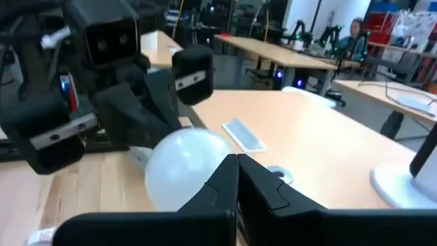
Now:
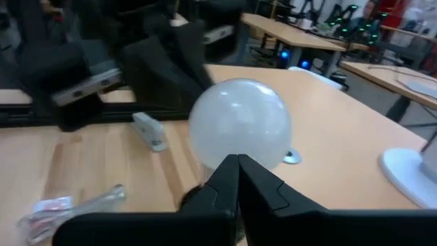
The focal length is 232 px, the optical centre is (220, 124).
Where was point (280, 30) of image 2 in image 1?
[273, 52]
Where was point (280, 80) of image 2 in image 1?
[274, 102]
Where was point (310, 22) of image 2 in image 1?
[302, 43]
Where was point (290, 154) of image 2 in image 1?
[282, 174]
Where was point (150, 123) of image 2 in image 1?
[145, 151]
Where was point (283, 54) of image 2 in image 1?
[278, 74]
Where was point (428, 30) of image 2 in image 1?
[416, 45]
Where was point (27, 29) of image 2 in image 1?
[29, 70]
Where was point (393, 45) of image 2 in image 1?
[384, 61]
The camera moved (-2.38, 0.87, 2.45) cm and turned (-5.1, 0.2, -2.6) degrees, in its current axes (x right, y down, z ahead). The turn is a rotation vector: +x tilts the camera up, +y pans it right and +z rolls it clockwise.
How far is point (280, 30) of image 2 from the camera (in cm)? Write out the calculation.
Same point in image 1: (273, 52)
Lens distortion: small
Without the rotation = (273, 52) rotated by (5.1, -0.2, 2.6) degrees = (278, 31)
Parallax in x = 278 − 280 = -2 px, too small to triangulate
Depth by eye ≈ 271.4 cm
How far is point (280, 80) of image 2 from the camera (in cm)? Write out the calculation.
Same point in image 1: (274, 102)
Lens distortion: small
Without the rotation = (274, 102) rotated by (5.1, -0.2, 2.6) degrees = (275, 83)
Parallax in x = 275 − 280 = -5 px, too small to triangulate
Depth by eye ≈ 109.4 cm
